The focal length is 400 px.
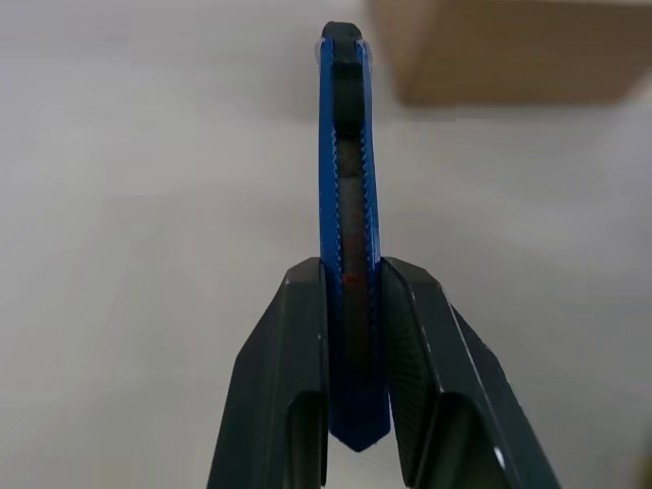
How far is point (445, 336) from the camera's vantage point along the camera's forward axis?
2.53 inches

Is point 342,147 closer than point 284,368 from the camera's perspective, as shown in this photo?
No

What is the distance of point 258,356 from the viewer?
0.212 feet

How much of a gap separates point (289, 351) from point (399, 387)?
0.073 feet

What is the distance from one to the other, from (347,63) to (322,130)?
0.021m

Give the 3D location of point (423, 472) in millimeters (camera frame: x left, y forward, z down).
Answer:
(-16, 65, 37)

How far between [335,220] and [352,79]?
44 mm

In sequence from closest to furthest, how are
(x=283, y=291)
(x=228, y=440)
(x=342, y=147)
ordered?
(x=228, y=440)
(x=283, y=291)
(x=342, y=147)

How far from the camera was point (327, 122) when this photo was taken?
0.110 metres

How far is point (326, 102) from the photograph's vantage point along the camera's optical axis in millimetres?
112

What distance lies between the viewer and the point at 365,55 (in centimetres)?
11.5

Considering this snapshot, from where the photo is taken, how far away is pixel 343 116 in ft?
0.358

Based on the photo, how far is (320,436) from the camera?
6.1 centimetres

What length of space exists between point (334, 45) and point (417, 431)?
10.3 cm

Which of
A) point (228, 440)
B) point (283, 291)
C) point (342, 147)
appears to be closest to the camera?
point (228, 440)

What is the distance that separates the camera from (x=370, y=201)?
0.098 m

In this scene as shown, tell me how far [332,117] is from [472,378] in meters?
0.077

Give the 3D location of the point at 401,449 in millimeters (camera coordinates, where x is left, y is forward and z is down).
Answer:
(-14, 72, 37)

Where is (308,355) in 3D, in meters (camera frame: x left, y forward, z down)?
(0.003, 0.061, 0.017)

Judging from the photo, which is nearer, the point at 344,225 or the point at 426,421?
the point at 426,421

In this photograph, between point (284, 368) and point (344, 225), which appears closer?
point (284, 368)

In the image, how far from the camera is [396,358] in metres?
0.073
